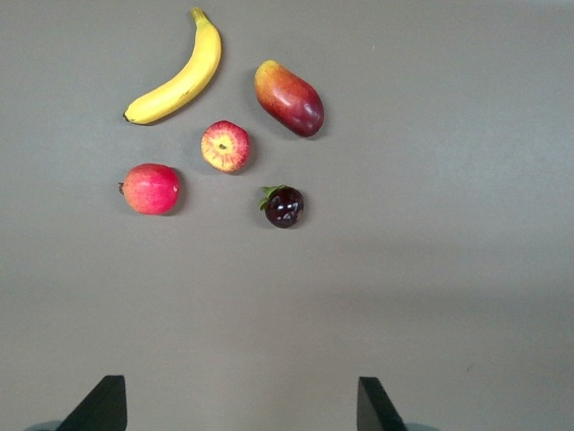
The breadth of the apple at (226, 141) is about seven centimetres.
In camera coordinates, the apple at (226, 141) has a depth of fifty-four centimetres.
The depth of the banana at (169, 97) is fifty-six centimetres.
